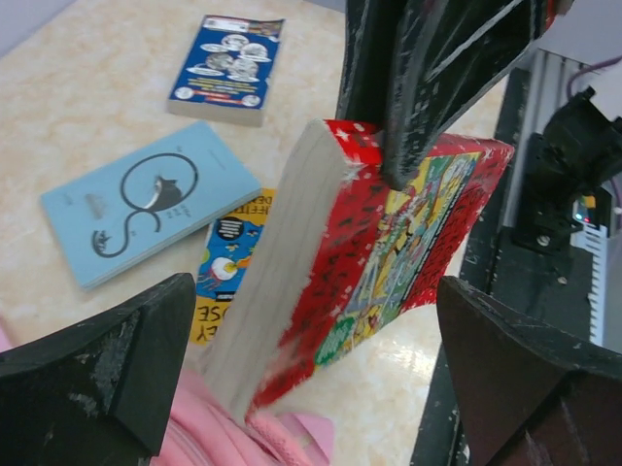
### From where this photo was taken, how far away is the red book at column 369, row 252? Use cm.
17.8 cm

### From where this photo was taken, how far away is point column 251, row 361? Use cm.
16.8 cm

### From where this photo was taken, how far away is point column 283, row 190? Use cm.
14.2 cm

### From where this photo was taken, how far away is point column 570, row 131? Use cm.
45.2 cm

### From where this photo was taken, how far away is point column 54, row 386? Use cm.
7.1 cm

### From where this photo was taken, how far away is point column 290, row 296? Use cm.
15.1 cm

